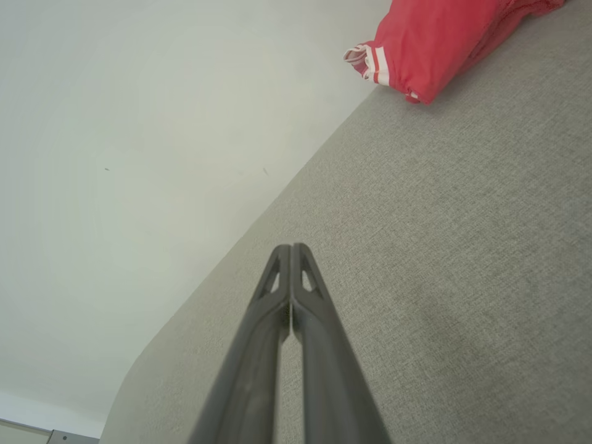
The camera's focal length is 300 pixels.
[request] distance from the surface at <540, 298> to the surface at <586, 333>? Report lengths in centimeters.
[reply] I'd say 2 cm.
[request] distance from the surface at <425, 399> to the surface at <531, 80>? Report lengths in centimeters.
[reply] I'd say 23 cm.
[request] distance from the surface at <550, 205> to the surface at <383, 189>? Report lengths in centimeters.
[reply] I'd say 14 cm.
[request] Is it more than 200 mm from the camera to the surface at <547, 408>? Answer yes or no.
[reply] No.
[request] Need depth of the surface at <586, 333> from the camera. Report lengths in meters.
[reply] The surface at <586, 333> sits about 0.12 m away.
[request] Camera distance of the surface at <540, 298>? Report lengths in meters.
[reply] 0.14 m or so.
